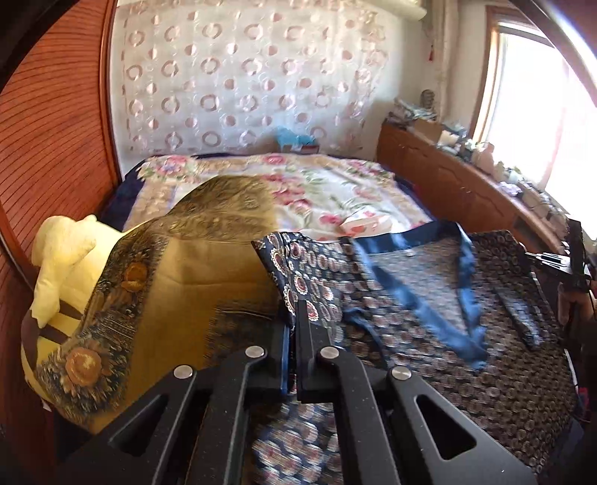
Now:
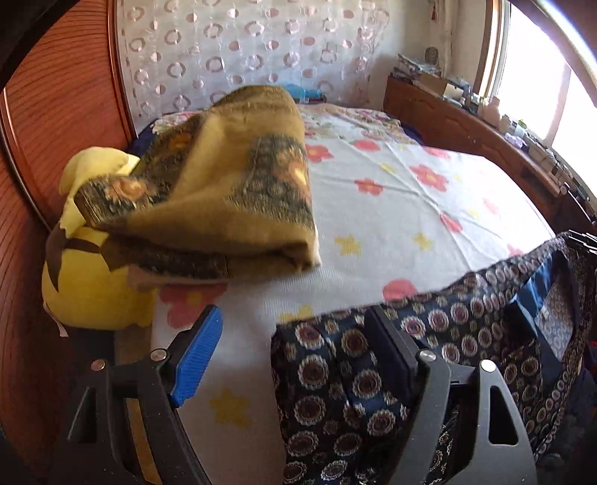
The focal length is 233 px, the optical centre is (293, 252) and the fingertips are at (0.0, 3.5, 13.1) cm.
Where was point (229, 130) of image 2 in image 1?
[188, 275]
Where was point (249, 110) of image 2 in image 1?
[215, 234]
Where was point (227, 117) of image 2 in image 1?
[189, 246]
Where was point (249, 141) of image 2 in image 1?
[207, 311]
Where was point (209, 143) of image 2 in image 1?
[164, 297]
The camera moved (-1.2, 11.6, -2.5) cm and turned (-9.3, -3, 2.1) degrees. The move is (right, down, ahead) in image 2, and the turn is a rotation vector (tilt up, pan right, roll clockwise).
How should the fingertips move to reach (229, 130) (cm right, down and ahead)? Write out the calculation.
Same point in image 1: (188, 275)
Lens distortion: too large to triangulate
Estimated depth: about 20.5 cm
Right of the camera: about -6.5 cm
Down from the camera: about -12.3 cm
Offset = (right, down, depth) - fingertips = (-6.5, -12.3, 20.5) - (0.0, 3.5, 13.1) = (-6.5, -15.8, 7.4) cm
Would the fingertips close on that exact spot? no
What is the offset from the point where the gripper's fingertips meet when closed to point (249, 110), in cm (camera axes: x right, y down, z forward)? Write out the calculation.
Same point in image 1: (215, 234)
Lens distortion: too large to triangulate
Estimated depth: about 23.3 cm
Right of the camera: about -5.2 cm
Down from the camera: about -16.6 cm
Offset = (right, down, depth) - fingertips = (-5.2, -16.6, 23.3) - (0.0, 3.5, 13.1) = (-5.2, -20.1, 10.2) cm
Would the fingertips close on that exact spot? no
